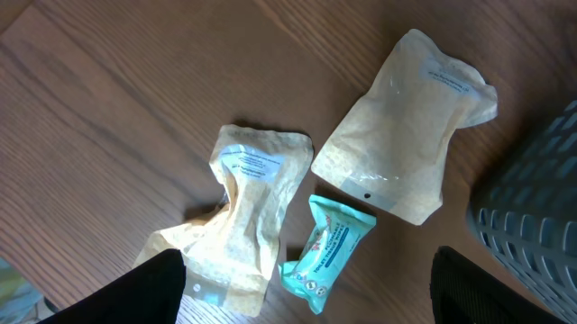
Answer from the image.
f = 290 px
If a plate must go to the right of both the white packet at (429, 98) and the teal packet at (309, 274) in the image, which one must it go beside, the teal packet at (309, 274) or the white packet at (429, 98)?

the white packet

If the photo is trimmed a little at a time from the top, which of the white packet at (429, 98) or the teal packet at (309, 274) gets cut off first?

the white packet

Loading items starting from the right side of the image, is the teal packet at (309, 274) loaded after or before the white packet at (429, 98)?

after

